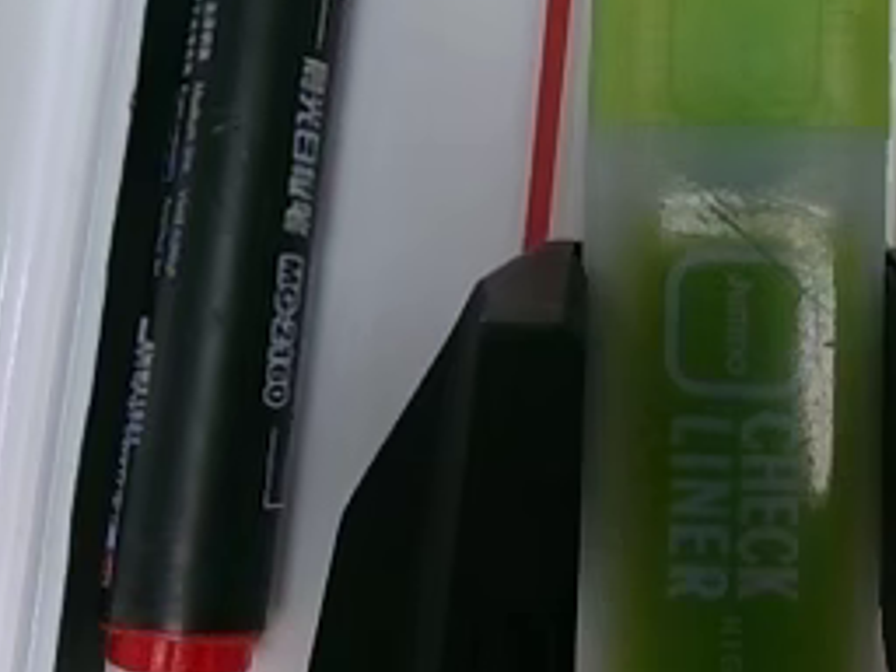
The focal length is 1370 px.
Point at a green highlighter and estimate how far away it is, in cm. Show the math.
Position in the image: (736, 159)
Endpoints: (591, 281), (881, 289)
Size in pixels = √((881 - 591)² + (289 - 281)²) = 290 px
True size ≈ 2.2 cm
Depth = focal length · true size / size in pixels = 1370 · 2.2 / 290 = 10.4 cm
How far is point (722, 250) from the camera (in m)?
0.10
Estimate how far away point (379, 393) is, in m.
0.16
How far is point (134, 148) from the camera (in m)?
0.15
